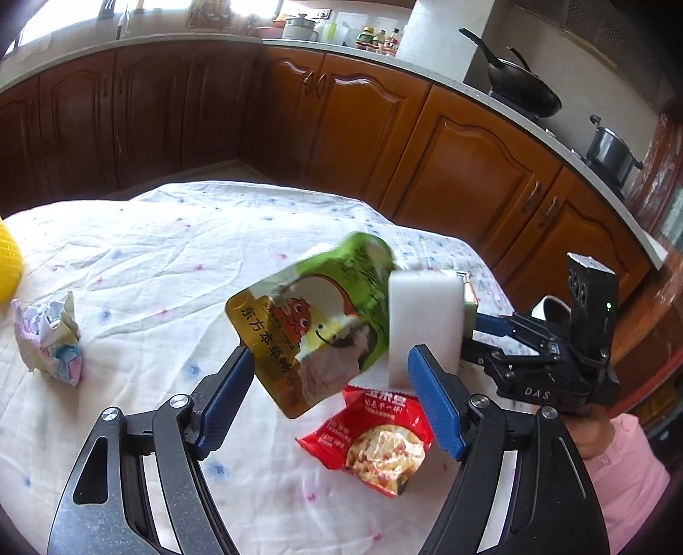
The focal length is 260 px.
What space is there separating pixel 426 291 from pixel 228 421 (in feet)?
0.40

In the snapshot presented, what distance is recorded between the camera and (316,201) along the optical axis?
0.46 m

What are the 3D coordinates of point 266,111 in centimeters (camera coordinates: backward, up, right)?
(-100.5, 77.7, -28.5)

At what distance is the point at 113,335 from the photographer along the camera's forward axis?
149 mm

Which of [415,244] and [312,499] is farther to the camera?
[415,244]

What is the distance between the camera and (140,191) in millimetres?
932

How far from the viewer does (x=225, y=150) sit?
3.819ft

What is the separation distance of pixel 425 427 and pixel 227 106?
136.5 centimetres

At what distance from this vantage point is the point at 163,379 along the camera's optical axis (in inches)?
5.73

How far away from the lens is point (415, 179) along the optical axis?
75.2 cm

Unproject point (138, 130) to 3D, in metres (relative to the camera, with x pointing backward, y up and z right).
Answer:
(-0.752, 0.629, -0.800)

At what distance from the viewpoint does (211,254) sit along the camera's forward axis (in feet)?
0.76

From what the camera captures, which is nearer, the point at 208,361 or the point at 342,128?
the point at 208,361

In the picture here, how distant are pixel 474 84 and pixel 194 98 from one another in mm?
1157

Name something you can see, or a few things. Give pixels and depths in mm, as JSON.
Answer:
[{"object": "green spouted foil pouch", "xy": [299, 316], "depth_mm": 122}]

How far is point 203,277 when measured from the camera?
213 millimetres

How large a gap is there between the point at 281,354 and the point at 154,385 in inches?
4.25

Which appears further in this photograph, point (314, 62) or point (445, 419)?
point (314, 62)
